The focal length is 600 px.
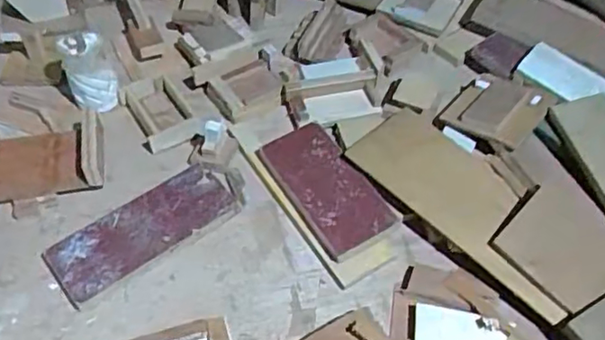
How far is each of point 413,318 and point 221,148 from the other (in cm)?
32.9

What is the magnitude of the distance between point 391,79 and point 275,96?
176mm

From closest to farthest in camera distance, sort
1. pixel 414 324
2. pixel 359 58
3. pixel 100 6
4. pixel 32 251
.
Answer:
pixel 414 324, pixel 32 251, pixel 359 58, pixel 100 6

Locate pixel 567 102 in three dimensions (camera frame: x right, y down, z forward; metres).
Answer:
(0.370, -0.094, 0.830)

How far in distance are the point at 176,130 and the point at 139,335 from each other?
29.7 cm

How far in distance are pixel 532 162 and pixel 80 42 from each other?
2.077 ft

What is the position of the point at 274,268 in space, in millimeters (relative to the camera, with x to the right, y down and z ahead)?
(-34, 120, 723)

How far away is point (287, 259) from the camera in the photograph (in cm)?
73.9

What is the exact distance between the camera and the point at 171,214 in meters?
0.738

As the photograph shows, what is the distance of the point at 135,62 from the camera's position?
956 millimetres

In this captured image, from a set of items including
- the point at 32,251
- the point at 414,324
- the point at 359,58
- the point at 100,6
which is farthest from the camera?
the point at 100,6

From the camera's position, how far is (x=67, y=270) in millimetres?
686

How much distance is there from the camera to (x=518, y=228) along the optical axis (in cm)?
71.1

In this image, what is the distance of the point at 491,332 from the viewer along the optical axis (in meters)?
0.647

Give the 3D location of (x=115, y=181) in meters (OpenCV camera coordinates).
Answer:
(-0.253, 0.015, 0.806)

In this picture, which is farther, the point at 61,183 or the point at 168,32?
the point at 168,32

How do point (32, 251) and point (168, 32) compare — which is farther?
point (168, 32)

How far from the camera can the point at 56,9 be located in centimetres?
102.0

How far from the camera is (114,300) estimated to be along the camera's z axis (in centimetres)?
68.7

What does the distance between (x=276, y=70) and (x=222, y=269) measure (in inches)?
12.80

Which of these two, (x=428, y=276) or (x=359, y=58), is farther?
(x=359, y=58)

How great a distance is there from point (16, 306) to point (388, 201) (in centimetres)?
45.6

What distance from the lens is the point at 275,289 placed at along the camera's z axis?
703 mm
